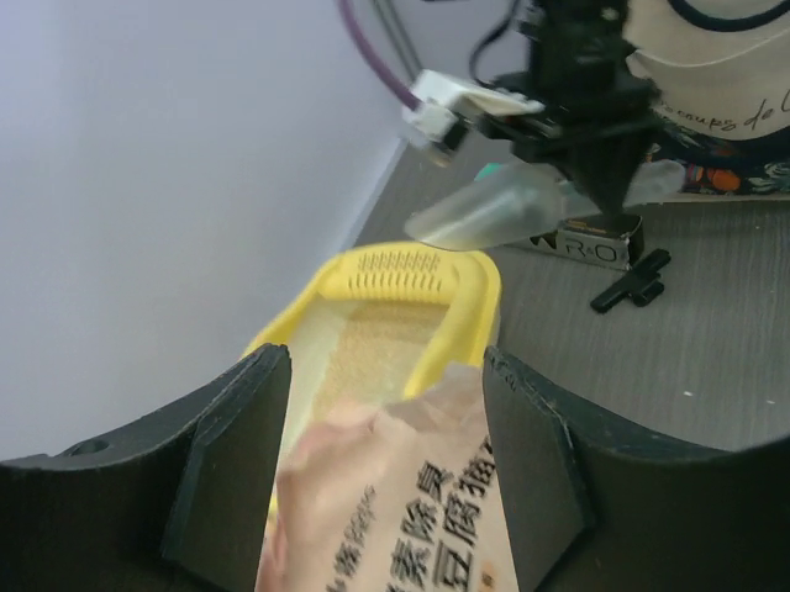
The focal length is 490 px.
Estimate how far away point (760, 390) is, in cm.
42.6
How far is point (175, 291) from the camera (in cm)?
61.6
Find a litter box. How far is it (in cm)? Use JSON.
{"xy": [393, 311], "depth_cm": 67.9}
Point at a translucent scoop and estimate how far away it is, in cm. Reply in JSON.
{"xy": [520, 202], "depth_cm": 35.0}
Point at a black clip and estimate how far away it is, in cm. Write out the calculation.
Position in the image: (640, 284)
Edge pixels: (625, 274), (650, 303)
Size in pixels = sqrt((650 - 625)**2 + (303 - 274)**2) = 38 px
Actual size ~ 4.3 cm
Distance from the camera = focal length * actual size / size in pixels = 490 * 4.3 / 38 = 55.4 cm
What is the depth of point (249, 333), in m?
0.711
